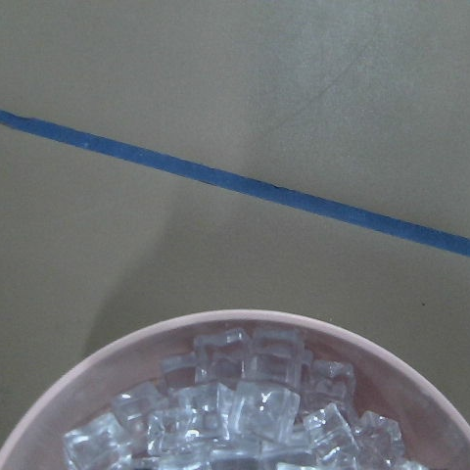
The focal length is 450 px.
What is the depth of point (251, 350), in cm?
20.0
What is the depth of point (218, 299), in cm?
26.4
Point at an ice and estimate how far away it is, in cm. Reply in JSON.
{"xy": [263, 410], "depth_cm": 19.6}
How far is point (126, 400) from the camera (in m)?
0.218
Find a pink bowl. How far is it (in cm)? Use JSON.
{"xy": [440, 440], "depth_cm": 17.9}
